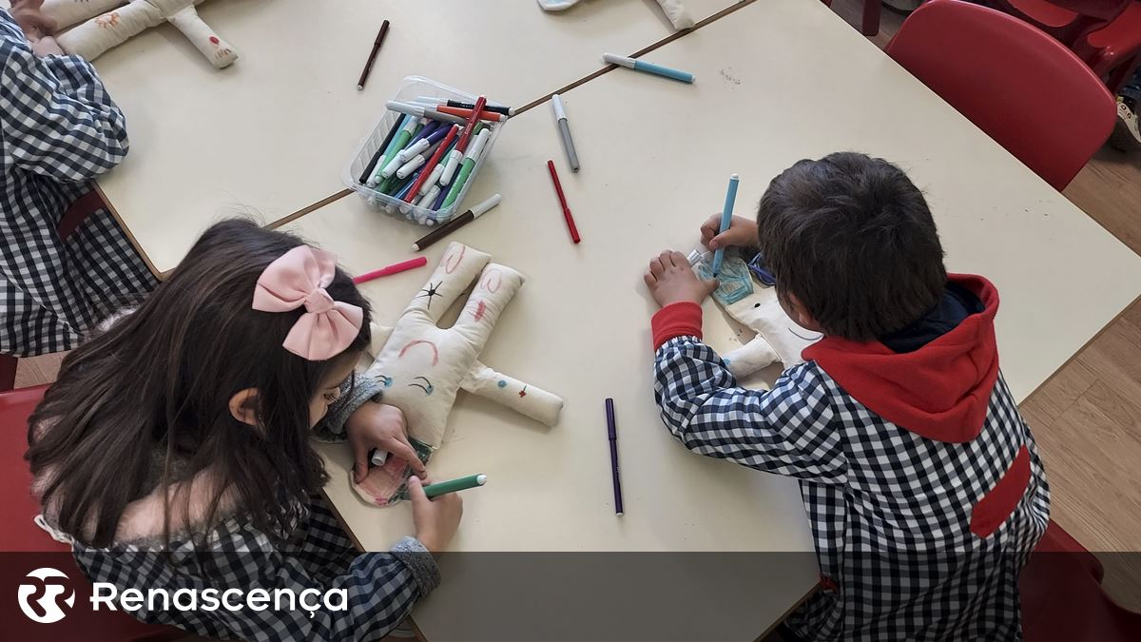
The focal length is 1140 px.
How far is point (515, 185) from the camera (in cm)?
142.4
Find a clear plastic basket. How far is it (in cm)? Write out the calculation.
Location: (381, 134)
Edges: (378, 210), (452, 87)
Apparent size = sqrt((452 - 378)**2 + (210 - 87)**2) = 144 px
Actual size ~ 17.7 cm
Depth = focal length * actual size / apparent size = 1140 * 17.7 / 144 = 140.1 cm
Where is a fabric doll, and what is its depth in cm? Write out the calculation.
Location: (446, 361)
Edges: (384, 505), (490, 256)
Apparent size = sqrt((490 - 384)**2 + (505 - 256)**2) = 271 px
Actual size ~ 29.5 cm
Depth = focal length * actual size / apparent size = 1140 * 29.5 / 271 = 124.1 cm
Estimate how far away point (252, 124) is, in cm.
145.7
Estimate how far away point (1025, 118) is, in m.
1.525
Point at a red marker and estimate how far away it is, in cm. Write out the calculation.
Location: (563, 203)
Edges: (549, 160), (576, 243)
Apparent size = sqrt((576 - 549)**2 + (243 - 160)**2) = 87 px
Actual size ~ 10.6 cm
Depth = focal length * actual size / apparent size = 1140 * 10.6 / 87 = 138.9 cm
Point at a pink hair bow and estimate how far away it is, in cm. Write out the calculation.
Location: (318, 302)
Edges: (280, 256), (338, 353)
Apparent size = sqrt((338 - 280)**2 + (353 - 256)**2) = 113 px
Actual size ~ 10.6 cm
Depth = focal length * actual size / apparent size = 1140 * 10.6 / 113 = 106.9 cm
